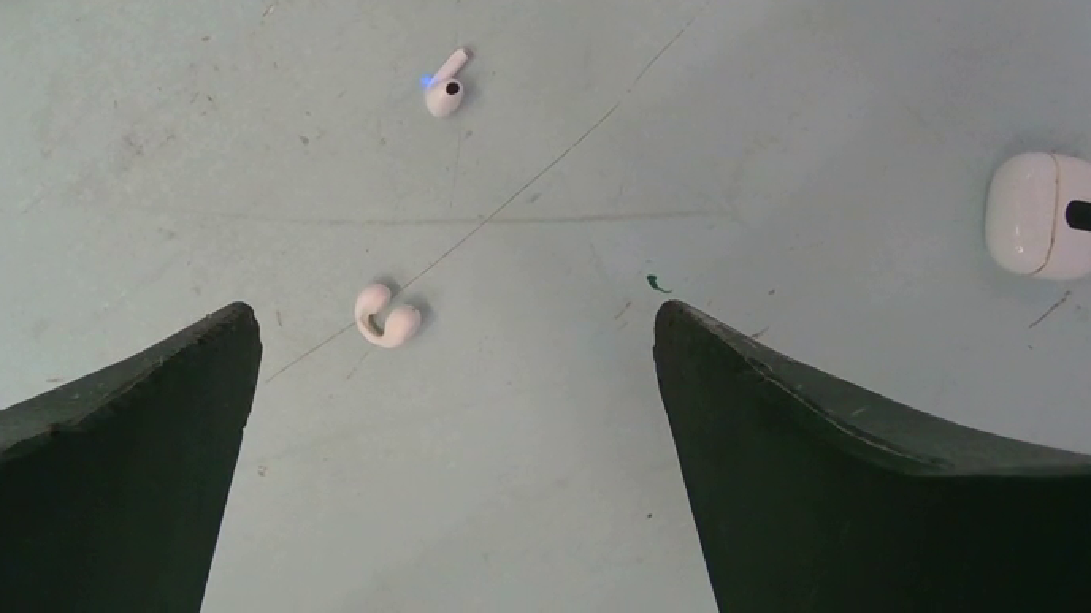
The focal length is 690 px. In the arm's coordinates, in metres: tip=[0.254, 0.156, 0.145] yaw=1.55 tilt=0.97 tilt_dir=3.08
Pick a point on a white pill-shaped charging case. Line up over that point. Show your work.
White pill-shaped charging case: pixel (1050, 197)
Spot straight below the gripper: (440, 305)
Gap right in the image: about 0.254 m
Gap up in the image: about 0.041 m
Image right, in the arm's axes = (cos(yaw), sin(yaw)) = (cos(1.55), sin(1.55)) = (0.021, 1.000)
Image up, in the arm's axes = (-sin(yaw), cos(yaw)) = (-1.000, 0.021)
Move = gap right * image right + gap up * image up = 0.254 * (0.021, 1.000) + 0.041 * (-1.000, 0.021) = (-0.036, 0.255) m
Target = tip + move = (0.254, 0.156) + (-0.036, 0.255) = (0.218, 0.411) m
Length of the move = sqrt((-0.036)^2 + 0.255^2) = 0.258 m
Lined up before the move (within 0.02 m)? 0.258 >= 0.02, so no
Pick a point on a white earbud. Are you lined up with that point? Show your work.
White earbud: pixel (373, 300)
Spot straight below the gripper: (440, 305)
Gap right in the image: about -0.028 m
Gap up in the image: about 0.002 m
Image right, in the arm's axes = (cos(yaw), sin(yaw)) = (cos(1.55), sin(1.55)) = (0.021, 1.000)
Image up, in the arm's axes = (-sin(yaw), cos(yaw)) = (-1.000, 0.021)
Move = gap right * image right + gap up * image up = -0.028 * (0.021, 1.000) + 0.002 * (-1.000, 0.021) = (-0.003, -0.028) m
Target = tip + move = (0.254, 0.156) + (-0.003, -0.028) = (0.251, 0.128) m
Length of the move = sqrt((-0.003)^2 + (-0.028)^2) = 0.028 m
Lined up (within 0.02 m)? 0.028 >= 0.02, so no
